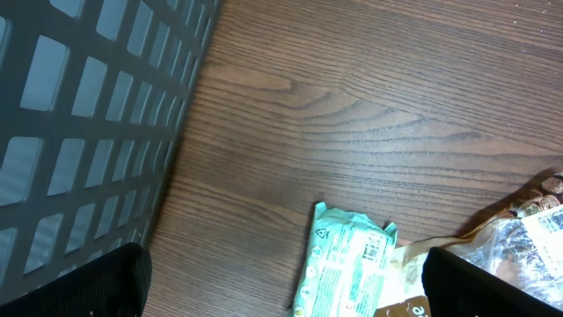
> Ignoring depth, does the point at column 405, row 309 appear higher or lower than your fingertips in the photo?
lower
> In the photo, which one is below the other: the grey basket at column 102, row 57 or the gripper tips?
the gripper tips
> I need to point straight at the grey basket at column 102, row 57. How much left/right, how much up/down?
left: 8.2 centimeters / up: 5.7 centimeters
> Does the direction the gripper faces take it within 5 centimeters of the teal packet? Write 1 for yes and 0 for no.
0
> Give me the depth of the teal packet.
~25.7 centimeters
